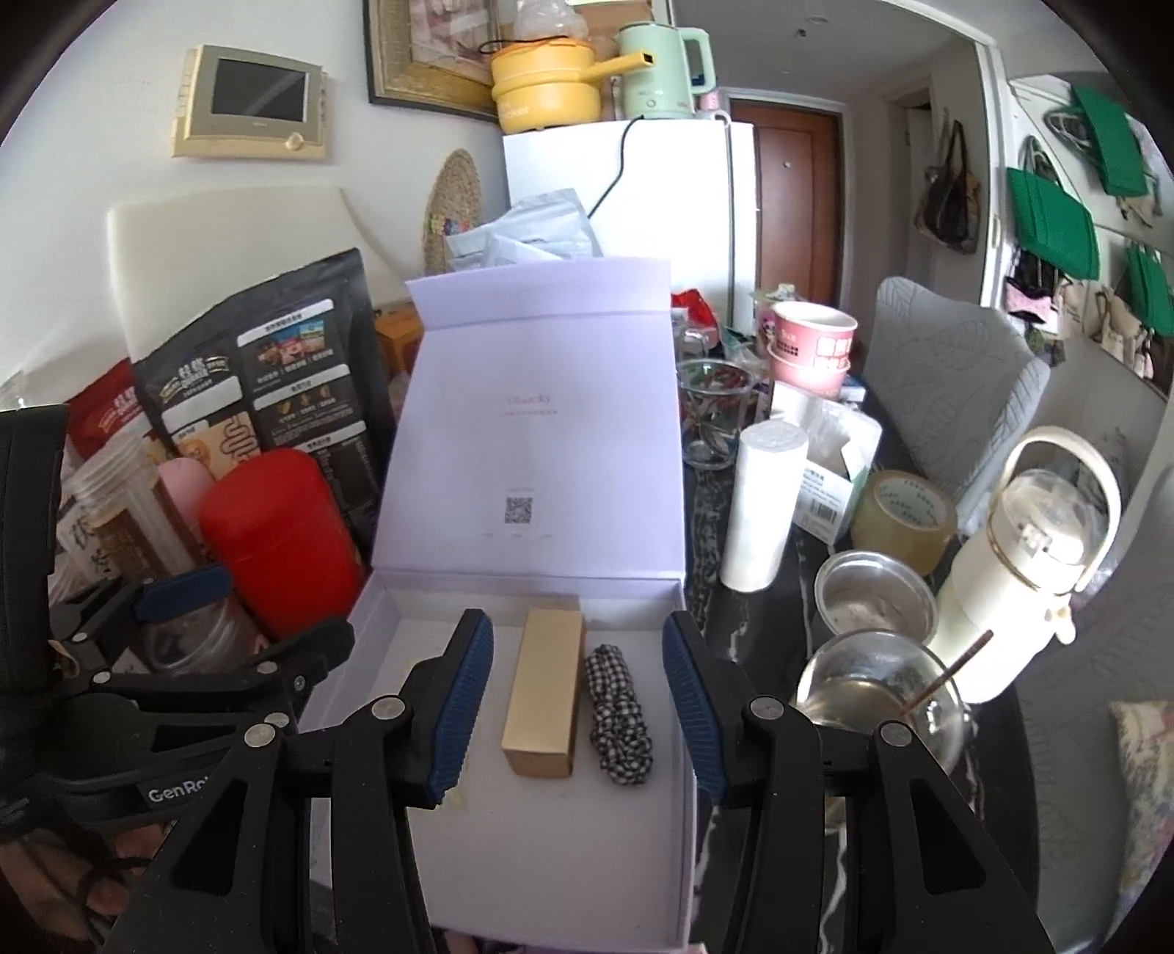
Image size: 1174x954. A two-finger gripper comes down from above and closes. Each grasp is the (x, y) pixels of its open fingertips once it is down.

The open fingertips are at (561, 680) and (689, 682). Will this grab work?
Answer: No

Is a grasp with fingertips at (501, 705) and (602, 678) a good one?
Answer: Yes

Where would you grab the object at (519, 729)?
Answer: [[506, 696], [597, 702]]

